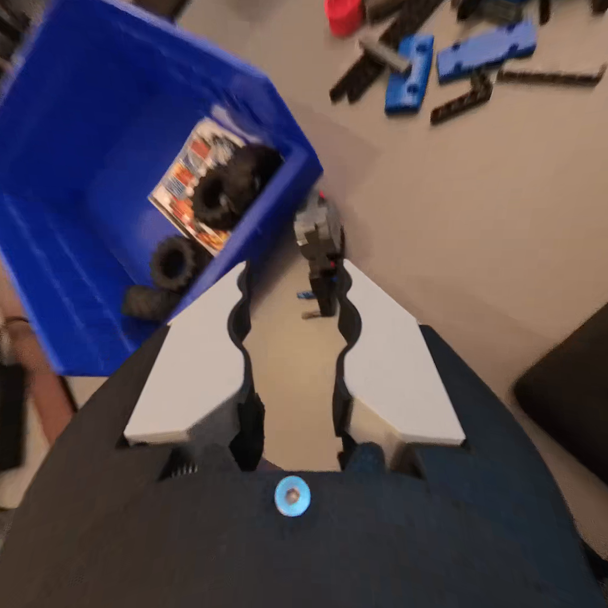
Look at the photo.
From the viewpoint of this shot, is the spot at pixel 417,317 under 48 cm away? yes
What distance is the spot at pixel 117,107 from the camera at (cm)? 31.9 cm
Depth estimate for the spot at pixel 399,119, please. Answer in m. 0.220 m
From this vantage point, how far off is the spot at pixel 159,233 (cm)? 29.8 cm
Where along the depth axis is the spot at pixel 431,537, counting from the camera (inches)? 1.8 in
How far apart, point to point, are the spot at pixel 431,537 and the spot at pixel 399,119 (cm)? 25.4 cm
